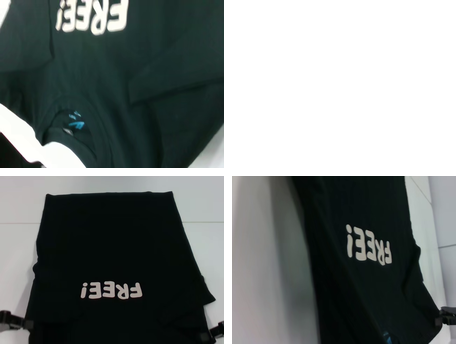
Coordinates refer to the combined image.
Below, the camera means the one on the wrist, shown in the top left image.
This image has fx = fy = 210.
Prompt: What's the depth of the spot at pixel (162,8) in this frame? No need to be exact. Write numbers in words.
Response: Twenty-four centimetres

